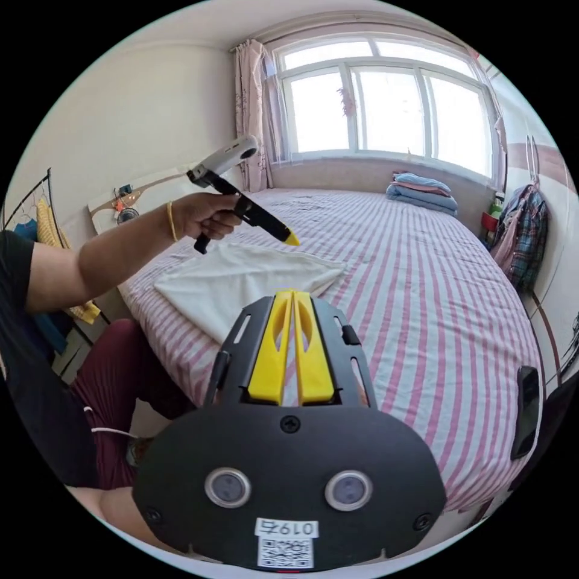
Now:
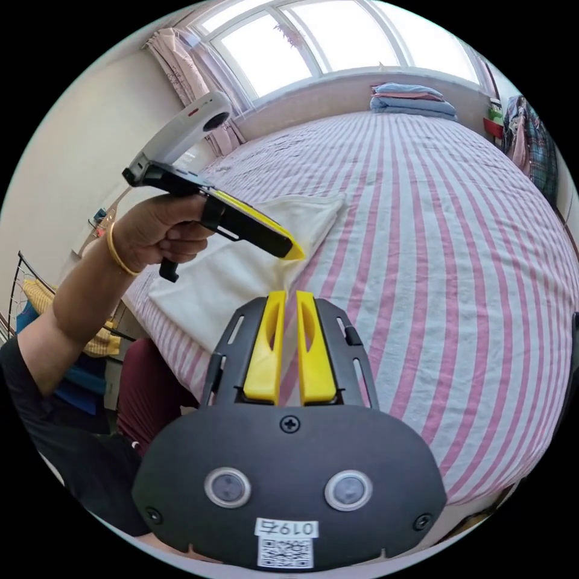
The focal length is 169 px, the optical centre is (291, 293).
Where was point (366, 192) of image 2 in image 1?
[360, 268]
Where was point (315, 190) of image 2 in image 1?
[324, 256]
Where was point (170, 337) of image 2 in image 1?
[175, 327]
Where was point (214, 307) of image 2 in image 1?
[229, 314]
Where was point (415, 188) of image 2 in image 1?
[396, 272]
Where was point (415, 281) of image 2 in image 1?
[379, 330]
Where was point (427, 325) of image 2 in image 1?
[383, 356]
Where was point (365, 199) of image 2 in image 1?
[359, 272]
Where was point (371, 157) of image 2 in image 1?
[372, 241]
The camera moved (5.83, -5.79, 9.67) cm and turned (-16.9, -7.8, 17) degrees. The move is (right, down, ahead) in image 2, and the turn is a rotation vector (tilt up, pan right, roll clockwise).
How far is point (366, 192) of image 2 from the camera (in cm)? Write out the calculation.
Match in image 1: (360, 268)
Lens distortion: too large to triangulate
Depth by eye ≈ 31.0 cm
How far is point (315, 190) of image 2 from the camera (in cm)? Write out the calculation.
Match in image 1: (324, 256)
Lens distortion: too large to triangulate
Depth by eye ≈ 39.2 cm
